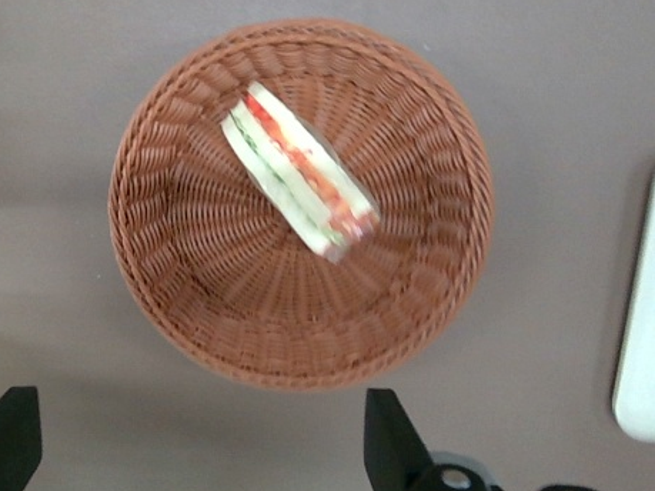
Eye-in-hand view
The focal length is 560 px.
[request] Seen from my wrist camera, is the sandwich near [300, 171] above or below my line, and how far (centimeters)? Roughly is fine. Don't use digits.
[reply] Up five centimetres
[request] From the camera, how far is the sandwich near [300, 171] (centimeters)? Roughly is fine. Don't use digits.
[reply] Thirty-seven centimetres
[request] Can you confirm the sandwich near [300, 171] lies to the right of the end effector?
[reply] Yes
